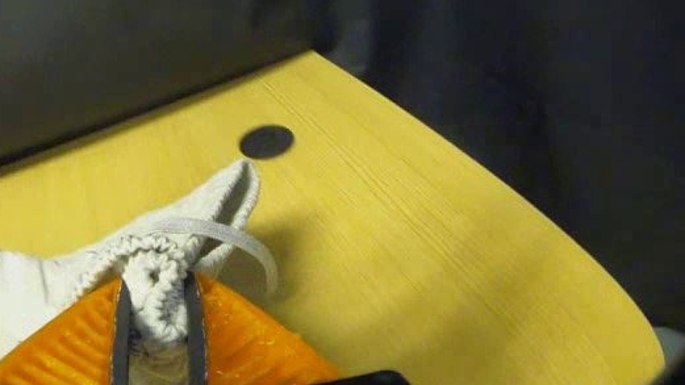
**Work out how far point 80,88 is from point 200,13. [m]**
approx 0.167 m

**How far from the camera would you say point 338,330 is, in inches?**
11.2 in or so.

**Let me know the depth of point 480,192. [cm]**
Looks like 37.4 cm.

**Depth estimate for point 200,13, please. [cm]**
Looks like 41.0 cm.

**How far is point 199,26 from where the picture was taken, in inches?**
That's 16.5 in.

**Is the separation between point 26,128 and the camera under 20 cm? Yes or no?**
no

